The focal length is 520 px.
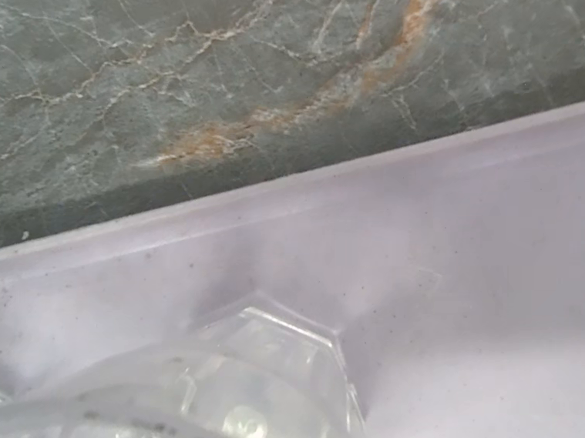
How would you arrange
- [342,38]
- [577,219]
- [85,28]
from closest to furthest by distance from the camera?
1. [577,219]
2. [342,38]
3. [85,28]

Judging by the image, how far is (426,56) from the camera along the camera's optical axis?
15.5 cm

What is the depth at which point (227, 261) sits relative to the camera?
0.169 metres

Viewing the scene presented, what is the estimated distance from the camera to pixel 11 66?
0.616 ft

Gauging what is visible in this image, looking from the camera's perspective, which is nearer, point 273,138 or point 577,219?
point 577,219

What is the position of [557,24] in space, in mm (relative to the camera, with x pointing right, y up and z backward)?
(81, 55, -146)

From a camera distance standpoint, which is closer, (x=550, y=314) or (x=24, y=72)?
(x=550, y=314)

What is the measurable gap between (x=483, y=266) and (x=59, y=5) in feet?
0.521

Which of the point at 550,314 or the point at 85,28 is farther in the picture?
the point at 85,28

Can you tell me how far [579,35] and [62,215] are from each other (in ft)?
0.564

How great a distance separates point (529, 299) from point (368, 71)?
0.266 feet

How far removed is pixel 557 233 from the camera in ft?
0.466

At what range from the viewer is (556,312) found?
0.467 feet

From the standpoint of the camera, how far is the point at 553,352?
14.2cm

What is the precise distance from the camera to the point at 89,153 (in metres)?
0.181

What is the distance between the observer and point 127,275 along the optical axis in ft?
0.579

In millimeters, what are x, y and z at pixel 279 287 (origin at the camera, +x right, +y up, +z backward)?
(-3, -20, -164)

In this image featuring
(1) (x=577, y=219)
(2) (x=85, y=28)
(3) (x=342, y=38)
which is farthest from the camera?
(2) (x=85, y=28)

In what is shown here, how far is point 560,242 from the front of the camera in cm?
14.2

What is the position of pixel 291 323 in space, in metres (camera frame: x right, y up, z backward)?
(0.001, -0.030, -0.163)

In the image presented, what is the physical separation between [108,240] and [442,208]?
0.107m

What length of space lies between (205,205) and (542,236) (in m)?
0.104

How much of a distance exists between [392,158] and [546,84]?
0.174ft
